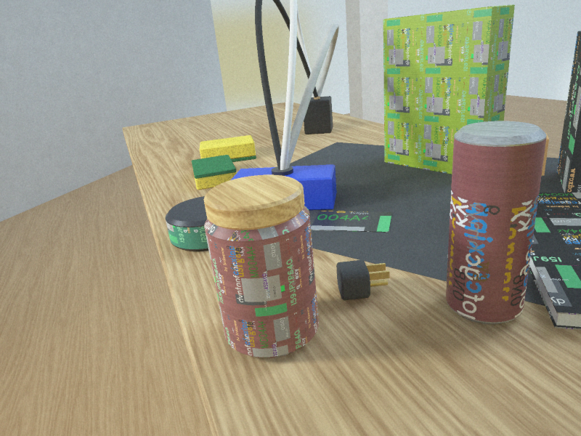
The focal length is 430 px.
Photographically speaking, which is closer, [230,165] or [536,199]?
[536,199]

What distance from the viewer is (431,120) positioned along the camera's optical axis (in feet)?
1.984

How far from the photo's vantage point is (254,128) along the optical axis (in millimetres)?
1067

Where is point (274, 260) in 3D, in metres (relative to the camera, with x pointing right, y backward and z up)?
(-0.009, -0.262, -0.026)

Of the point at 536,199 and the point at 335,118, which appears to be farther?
the point at 335,118

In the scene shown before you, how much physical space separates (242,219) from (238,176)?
0.309 meters

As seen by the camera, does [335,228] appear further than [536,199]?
Yes

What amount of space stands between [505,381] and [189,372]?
1329 mm

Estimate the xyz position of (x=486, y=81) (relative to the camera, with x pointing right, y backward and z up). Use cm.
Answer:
(24.1, -53.1, 16.8)

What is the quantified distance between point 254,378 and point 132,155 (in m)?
0.744

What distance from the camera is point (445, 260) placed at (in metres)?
0.393

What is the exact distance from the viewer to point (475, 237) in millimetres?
282

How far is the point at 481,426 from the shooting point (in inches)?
9.07

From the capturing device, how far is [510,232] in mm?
273

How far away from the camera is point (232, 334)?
29.3cm

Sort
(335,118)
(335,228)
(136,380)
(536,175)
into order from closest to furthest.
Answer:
1. (536,175)
2. (335,228)
3. (335,118)
4. (136,380)

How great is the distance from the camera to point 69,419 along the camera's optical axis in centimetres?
129.5

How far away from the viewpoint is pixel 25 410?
4.410 ft

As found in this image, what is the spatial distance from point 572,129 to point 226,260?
17.38 inches

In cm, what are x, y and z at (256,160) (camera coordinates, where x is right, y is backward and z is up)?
(-6.2, -78.4, 10.5)

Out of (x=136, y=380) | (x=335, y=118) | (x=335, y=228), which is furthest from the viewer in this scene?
(x=136, y=380)

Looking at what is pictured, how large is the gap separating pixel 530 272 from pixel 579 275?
38mm

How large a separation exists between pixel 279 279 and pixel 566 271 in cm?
23.0
